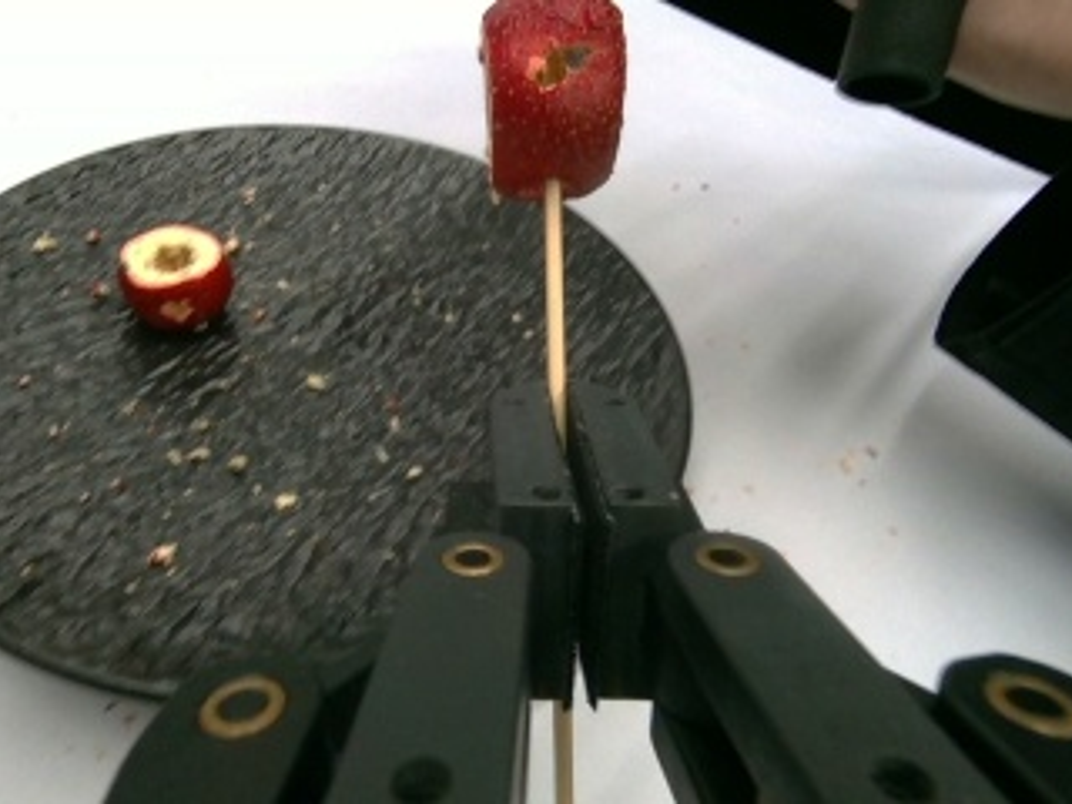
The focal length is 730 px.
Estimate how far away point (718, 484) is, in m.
0.211
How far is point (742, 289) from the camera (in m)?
0.279
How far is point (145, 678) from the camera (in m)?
0.128
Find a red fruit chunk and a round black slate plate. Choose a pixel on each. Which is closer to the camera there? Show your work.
Red fruit chunk: at (172, 269), depth ≈ 20.6 cm
Round black slate plate: at (51, 427), depth ≈ 17.1 cm
Compare the depths: 17.1 < 20.6
Closer: round black slate plate
